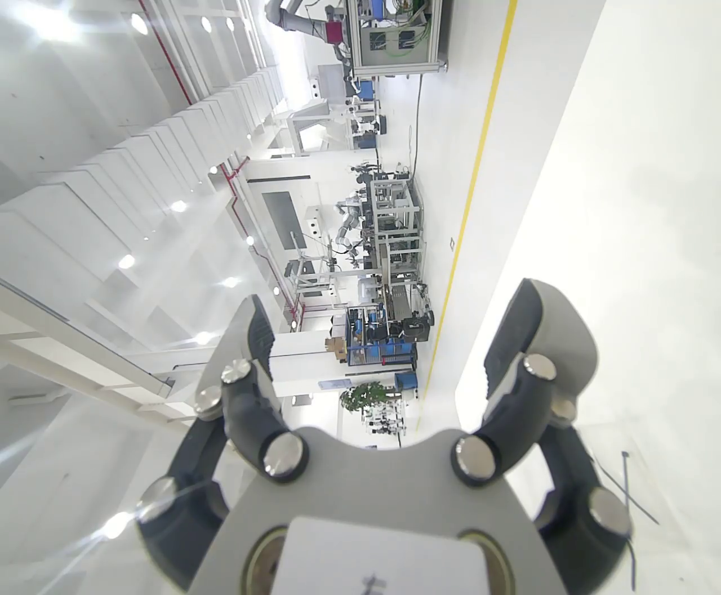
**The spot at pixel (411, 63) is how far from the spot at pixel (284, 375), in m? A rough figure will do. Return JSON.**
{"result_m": 6.3}

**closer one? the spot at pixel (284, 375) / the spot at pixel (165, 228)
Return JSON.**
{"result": "spot at pixel (284, 375)"}

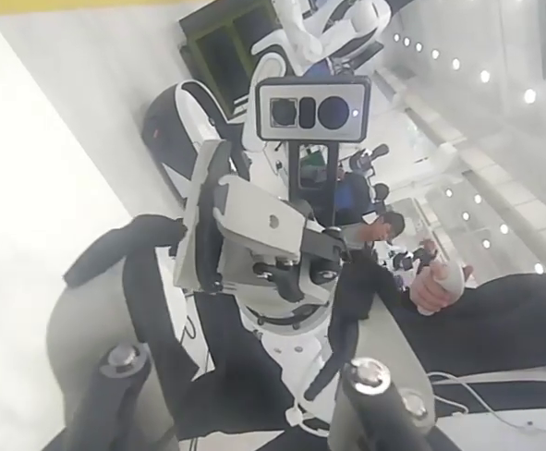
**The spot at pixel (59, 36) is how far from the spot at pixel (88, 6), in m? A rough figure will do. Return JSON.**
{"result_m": 0.4}

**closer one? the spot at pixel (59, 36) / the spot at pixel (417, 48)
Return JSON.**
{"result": "spot at pixel (59, 36)"}

